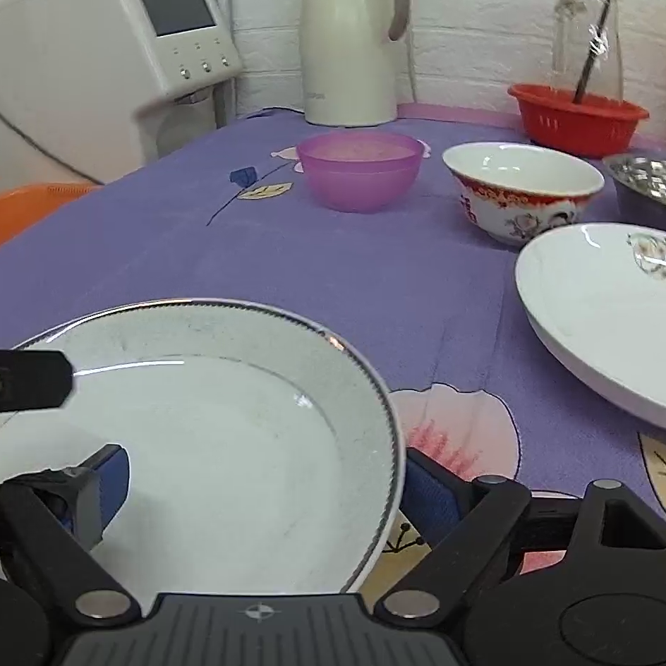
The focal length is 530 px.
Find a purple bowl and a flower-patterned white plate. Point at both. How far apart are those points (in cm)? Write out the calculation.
Purple bowl: at (360, 166), depth ≈ 35.2 cm
Flower-patterned white plate: at (664, 328), depth ≈ 22.3 cm
Gap across the image ≈ 18.6 cm
Depth gap = 35.2 - 22.3 = 12.9 cm
Total distance = sqrt(gap across the image^2 + depth gap^2) = sqrt(18.6^2 + 12.9^2) = 22.6 cm
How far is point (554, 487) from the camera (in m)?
0.161
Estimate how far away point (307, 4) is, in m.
0.598
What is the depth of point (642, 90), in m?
0.540
